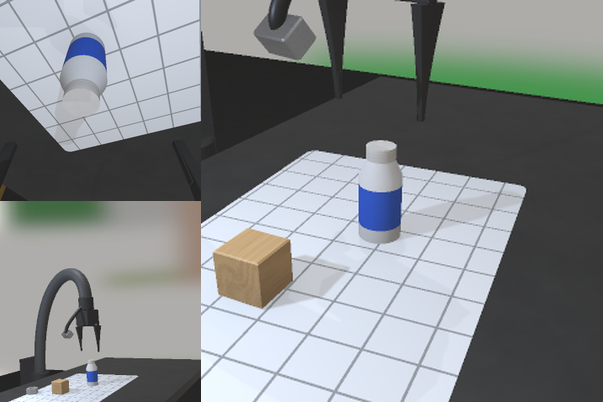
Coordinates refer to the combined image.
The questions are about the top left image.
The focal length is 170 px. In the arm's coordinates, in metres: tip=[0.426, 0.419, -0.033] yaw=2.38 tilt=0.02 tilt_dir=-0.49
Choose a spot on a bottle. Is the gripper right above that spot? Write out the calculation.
Bottle: at (84, 74)
Spot straight below the gripper: (95, 108)
Offset right in the image ≈ -0.009 m
Offset up in the image ≈ 0.021 m
Image right, in the arm's axes = (cos(yaw), sin(yaw)) = (cos(2.38), sin(2.38)) = (-0.724, 0.690)
Image up, in the arm's axes = (-sin(yaw), cos(yaw)) = (-0.690, -0.724)
Move = offset right · image right + offset up · image up = -0.009 · (-0.724, 0.690) + 0.021 · (-0.690, -0.724) = (-0.008, -0.021) m
New position = tip + move = (0.426, 0.419) + (-0.008, -0.021) = (0.418, 0.398) m
Distance to move = √((-0.008)² + (-0.021)²) = 0.022 m
Lined up (within 0.02 m)? 0.022 ≥ 0.02, so no
